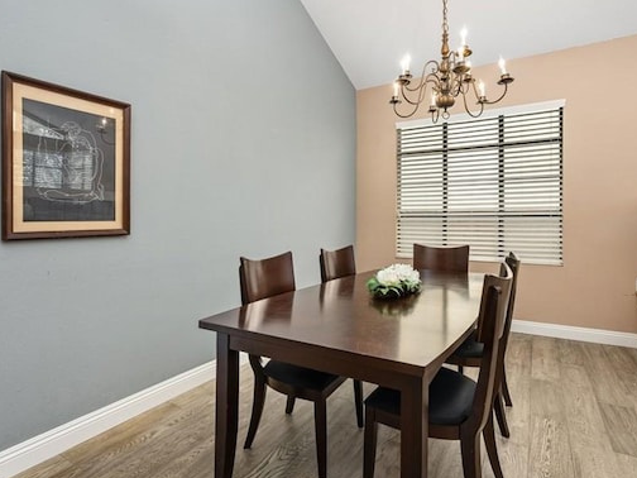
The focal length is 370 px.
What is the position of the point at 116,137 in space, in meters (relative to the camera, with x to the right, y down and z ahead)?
(-1.13, -0.57, 2.08)

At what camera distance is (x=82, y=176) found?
6.36ft

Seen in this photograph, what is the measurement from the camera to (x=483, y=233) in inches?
152

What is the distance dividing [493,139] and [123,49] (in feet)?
11.2

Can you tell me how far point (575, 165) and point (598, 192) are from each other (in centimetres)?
32

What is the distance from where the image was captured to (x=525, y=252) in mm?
3658

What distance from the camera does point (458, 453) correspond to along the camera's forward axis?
1845 millimetres

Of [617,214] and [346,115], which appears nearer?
[617,214]

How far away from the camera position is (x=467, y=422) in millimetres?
1282

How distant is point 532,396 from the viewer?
238cm

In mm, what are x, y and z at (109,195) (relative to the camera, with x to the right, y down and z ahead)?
(-1153, -244, 2062)

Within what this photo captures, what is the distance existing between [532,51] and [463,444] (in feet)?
12.3

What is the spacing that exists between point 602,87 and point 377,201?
245cm

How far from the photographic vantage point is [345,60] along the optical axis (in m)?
4.18

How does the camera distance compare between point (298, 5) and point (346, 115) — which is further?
point (346, 115)

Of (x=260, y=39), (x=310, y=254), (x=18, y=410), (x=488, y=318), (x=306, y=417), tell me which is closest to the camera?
(x=488, y=318)

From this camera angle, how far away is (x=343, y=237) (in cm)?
434

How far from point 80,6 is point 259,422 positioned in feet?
7.88

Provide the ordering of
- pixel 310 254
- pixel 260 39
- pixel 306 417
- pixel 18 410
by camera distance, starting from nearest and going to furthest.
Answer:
1. pixel 18 410
2. pixel 306 417
3. pixel 260 39
4. pixel 310 254

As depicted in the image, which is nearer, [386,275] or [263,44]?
[386,275]

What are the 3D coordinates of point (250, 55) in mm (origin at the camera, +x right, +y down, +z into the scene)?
(-549, -1511, 2977)

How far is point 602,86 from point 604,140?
51 centimetres

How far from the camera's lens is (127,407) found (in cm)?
217
